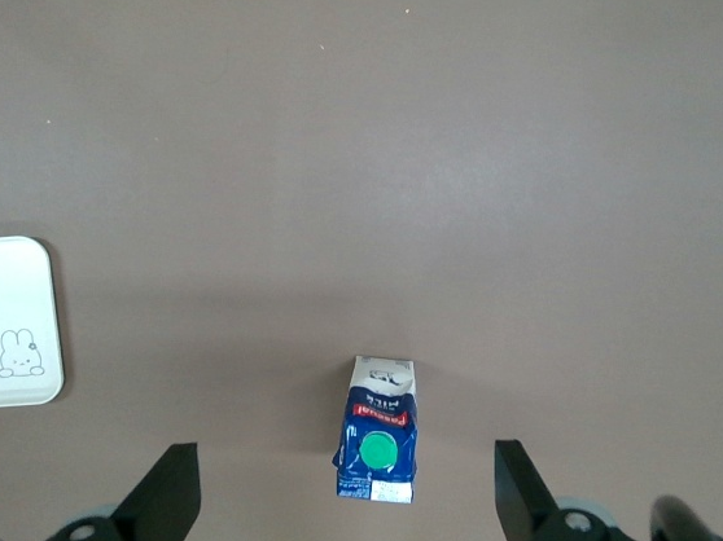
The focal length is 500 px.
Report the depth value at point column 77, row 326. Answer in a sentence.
The picture puts point column 77, row 326 at a depth of 0.671 m.
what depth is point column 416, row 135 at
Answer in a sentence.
From the lens, point column 416, row 135 is about 0.633 m away.
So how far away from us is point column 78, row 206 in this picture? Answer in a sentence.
Along the camera's viewing axis, point column 78, row 206 is 0.656 m out.
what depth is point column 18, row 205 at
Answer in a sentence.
From where the picture was taken, point column 18, row 205 is about 0.659 m away.
